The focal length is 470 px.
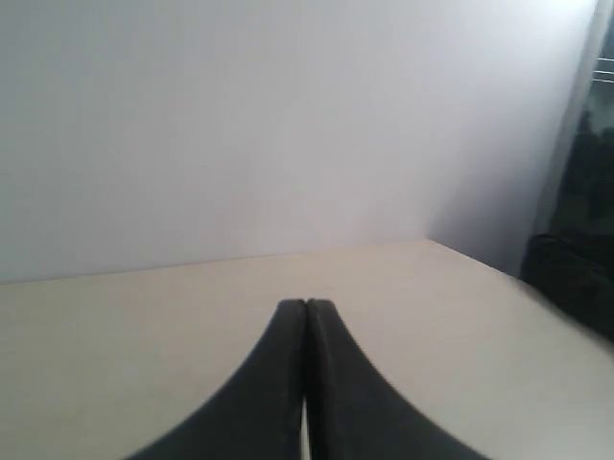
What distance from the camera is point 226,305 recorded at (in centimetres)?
67.5

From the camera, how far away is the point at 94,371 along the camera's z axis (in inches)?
19.53

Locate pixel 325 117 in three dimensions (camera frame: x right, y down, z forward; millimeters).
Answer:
(34, -154, 791)

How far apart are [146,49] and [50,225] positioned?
27.6cm

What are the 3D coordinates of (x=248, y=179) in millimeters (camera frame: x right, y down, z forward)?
(-93, -48, 775)

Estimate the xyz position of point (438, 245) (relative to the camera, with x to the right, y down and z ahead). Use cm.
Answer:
(28.0, 7.7, 99.0)

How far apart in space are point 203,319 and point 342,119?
1.320 ft

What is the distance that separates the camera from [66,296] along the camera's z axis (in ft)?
2.076

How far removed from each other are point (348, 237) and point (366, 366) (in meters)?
0.831

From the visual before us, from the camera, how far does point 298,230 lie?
854mm

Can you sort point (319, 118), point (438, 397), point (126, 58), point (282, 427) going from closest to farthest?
point (282, 427) → point (438, 397) → point (126, 58) → point (319, 118)

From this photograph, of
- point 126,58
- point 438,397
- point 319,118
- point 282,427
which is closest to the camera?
point 282,427

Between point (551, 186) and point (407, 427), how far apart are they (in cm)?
118.8

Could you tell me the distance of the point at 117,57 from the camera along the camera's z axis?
24.73 inches

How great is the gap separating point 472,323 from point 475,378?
14.3cm

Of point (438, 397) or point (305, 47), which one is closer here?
point (438, 397)

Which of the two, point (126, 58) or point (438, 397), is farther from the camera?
point (126, 58)

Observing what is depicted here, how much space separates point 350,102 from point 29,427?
624 mm

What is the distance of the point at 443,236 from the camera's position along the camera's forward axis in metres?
1.024

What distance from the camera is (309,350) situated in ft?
0.320

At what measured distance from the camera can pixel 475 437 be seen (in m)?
0.445

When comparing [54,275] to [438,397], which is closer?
[438,397]

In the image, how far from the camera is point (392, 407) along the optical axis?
72 mm
